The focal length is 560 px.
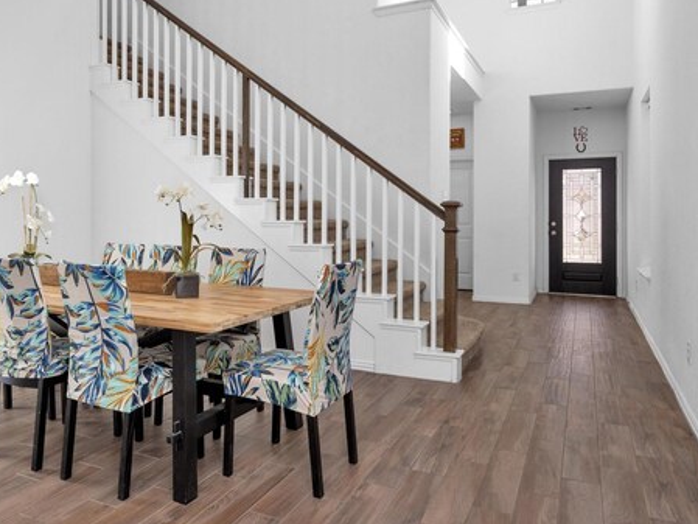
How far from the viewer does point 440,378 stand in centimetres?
384

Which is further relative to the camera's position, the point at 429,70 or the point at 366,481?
the point at 429,70

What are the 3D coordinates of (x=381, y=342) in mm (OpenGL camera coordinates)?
(238, -578, -4036)

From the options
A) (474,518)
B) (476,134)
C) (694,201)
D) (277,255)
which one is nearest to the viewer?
(474,518)

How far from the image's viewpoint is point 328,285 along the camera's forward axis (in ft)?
7.18

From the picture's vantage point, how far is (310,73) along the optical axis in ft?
17.8

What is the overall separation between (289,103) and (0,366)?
2602mm

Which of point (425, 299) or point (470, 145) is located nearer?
point (425, 299)

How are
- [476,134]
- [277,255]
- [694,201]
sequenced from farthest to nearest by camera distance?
[476,134] → [277,255] → [694,201]

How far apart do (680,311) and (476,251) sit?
13.4ft

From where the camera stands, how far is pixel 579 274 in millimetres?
7939

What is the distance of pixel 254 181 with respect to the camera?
15.3 feet

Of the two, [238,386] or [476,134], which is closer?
[238,386]

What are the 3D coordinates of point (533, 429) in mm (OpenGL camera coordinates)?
(983, -888, -2978)

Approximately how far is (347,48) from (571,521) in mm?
4412

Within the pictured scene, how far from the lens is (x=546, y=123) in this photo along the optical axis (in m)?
7.98

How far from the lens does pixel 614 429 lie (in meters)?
2.96

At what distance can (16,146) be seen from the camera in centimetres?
448

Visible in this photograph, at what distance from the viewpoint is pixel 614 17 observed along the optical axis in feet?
21.5

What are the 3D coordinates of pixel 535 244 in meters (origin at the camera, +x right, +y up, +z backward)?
(2.73, 0.25, -8.07)

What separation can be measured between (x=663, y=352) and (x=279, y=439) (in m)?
2.97

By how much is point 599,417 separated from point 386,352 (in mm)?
1457

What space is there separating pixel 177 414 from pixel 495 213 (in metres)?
5.81
